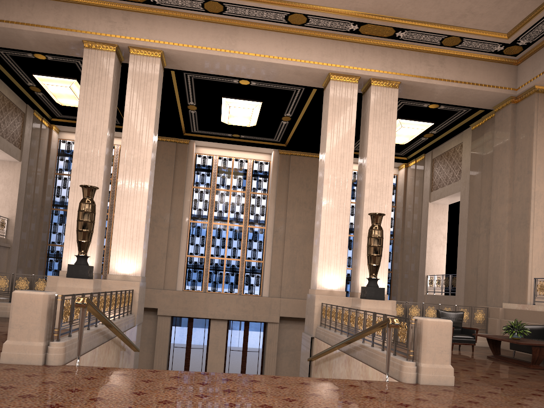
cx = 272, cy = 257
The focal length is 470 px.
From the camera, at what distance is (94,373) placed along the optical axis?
5.01 metres

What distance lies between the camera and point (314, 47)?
1121cm

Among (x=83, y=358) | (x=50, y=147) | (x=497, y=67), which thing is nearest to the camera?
(x=83, y=358)

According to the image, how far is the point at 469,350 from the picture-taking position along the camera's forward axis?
33.7 feet

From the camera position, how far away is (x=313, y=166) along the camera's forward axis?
18.1 m

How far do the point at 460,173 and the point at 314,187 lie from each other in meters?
5.49

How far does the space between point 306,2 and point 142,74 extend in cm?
404

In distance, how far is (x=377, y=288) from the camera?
974 centimetres

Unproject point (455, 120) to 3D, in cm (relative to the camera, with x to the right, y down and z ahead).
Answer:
(556, -416, 1418)

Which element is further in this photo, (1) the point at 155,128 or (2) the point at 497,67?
(2) the point at 497,67

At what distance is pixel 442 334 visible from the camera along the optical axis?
5.84 m

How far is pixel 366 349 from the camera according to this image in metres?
7.26

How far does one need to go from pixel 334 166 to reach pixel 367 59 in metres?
2.74

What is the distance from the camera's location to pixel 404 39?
11.2 metres

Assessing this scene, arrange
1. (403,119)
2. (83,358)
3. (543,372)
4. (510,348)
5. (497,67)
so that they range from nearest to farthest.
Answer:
(83,358), (543,372), (510,348), (497,67), (403,119)

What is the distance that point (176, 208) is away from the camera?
17419 mm

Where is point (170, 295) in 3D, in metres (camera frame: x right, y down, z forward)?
(-3.65, 1.35, 16.87)

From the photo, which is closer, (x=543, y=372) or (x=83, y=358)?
(x=83, y=358)

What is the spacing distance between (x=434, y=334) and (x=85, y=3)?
10.3m

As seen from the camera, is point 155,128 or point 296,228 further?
point 296,228

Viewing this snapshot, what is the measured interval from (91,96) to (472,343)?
10028 millimetres

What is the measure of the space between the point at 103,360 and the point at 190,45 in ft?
24.4

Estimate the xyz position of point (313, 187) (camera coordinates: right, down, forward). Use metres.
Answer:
(1.59, -2.72, 18.09)
